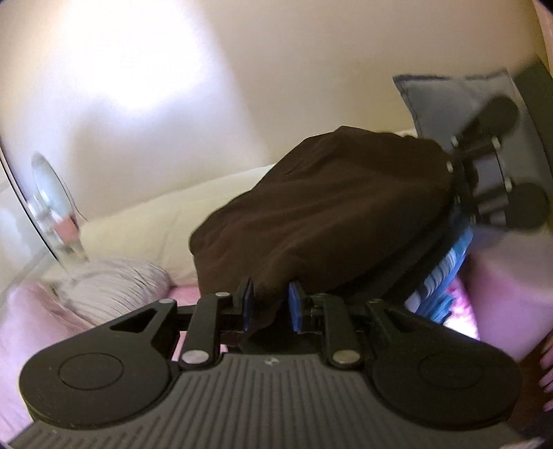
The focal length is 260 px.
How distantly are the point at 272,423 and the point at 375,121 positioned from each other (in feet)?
2.242

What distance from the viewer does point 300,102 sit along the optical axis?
605 millimetres

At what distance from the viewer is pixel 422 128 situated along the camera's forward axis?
1.335 feet

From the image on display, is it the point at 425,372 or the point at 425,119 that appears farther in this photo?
the point at 425,119

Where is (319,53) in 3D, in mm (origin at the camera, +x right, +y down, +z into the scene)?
(107, -433, 519)

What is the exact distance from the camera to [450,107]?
375 mm

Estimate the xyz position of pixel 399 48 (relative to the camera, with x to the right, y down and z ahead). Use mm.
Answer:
(301, -444, 460)

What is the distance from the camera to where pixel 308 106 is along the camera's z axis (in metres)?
0.607

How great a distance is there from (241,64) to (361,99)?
32.3cm

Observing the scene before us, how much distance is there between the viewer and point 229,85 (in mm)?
609

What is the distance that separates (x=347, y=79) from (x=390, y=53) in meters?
0.137

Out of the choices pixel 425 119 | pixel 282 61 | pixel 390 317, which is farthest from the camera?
pixel 282 61

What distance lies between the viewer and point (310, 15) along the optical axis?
1.509ft

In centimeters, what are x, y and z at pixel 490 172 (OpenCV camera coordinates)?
(19.7, -5.2, 16.9)

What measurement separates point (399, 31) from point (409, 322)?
67.6 centimetres

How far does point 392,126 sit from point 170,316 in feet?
2.216

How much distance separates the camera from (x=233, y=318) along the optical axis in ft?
0.306

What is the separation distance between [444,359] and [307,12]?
27.41 inches

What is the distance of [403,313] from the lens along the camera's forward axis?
0.264 ft

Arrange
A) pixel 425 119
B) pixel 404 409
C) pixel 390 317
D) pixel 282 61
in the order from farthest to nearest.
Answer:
1. pixel 282 61
2. pixel 425 119
3. pixel 390 317
4. pixel 404 409

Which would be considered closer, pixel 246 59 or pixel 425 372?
pixel 425 372

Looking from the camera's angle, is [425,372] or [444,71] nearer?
[425,372]

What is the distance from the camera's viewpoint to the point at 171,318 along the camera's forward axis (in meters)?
0.081
